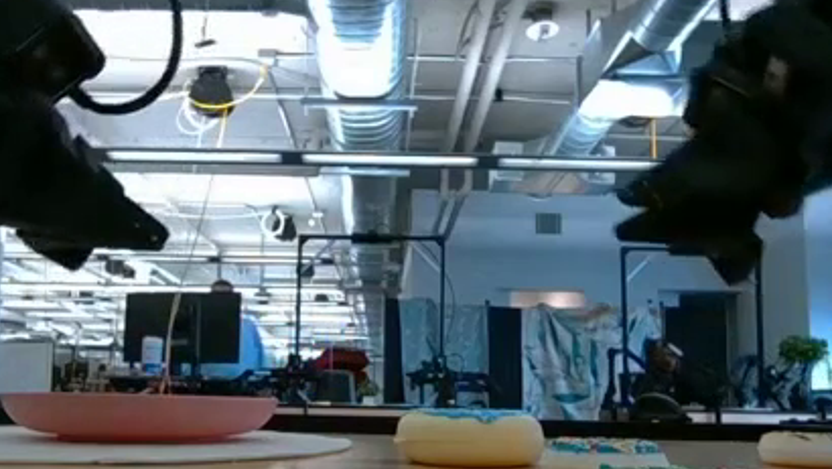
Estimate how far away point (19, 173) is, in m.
0.297
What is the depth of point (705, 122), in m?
0.376
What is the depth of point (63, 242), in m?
0.328
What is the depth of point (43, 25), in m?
0.305
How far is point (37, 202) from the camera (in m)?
0.296
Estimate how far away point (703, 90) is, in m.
0.426
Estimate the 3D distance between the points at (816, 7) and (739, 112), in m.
0.112
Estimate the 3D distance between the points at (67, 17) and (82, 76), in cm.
3.8
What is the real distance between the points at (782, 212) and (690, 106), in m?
0.096
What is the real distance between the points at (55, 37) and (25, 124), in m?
0.060
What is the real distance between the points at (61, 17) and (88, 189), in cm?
8.5
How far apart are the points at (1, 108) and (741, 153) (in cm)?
37.3
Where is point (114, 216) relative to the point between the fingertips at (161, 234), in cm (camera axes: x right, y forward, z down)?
-1.9, -0.9, -0.7
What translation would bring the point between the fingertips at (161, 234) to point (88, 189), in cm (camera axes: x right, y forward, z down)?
-3.0, -1.2, -1.9
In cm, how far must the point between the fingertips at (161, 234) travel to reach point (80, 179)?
4.2
